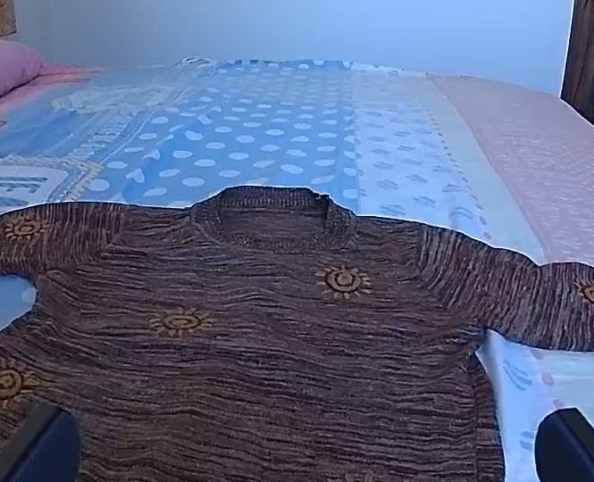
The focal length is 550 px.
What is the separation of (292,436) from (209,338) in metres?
0.116

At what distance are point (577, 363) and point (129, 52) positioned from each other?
2.439 metres

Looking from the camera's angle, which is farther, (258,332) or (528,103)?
(528,103)

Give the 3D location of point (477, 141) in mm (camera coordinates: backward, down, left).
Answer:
(-939, -180, -323)

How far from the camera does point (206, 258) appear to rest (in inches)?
21.53

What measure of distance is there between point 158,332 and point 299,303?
124 mm

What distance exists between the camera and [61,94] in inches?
47.37

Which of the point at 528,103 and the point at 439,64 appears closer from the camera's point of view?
the point at 528,103

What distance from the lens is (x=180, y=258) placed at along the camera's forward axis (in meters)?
0.550

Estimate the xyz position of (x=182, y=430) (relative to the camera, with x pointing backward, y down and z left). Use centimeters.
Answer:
(-33.5, 12.2, 7.4)

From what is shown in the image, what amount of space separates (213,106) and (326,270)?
626 mm

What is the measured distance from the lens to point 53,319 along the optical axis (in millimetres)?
437

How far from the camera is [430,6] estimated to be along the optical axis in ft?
7.370

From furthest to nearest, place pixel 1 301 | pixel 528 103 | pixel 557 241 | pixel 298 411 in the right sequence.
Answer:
pixel 528 103 → pixel 557 241 → pixel 1 301 → pixel 298 411

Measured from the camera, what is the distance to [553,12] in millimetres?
2197

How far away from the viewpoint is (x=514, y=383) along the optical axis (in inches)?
15.25

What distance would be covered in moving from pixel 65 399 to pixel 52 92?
1100 mm

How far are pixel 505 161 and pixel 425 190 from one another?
226mm

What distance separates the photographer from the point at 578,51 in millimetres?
2360

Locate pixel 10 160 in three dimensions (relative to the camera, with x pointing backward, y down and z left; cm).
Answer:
(-79.4, -13.2, 46.2)

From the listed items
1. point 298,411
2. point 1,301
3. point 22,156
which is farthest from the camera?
point 22,156

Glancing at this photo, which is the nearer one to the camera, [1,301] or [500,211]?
[1,301]

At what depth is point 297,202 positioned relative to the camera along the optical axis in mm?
636
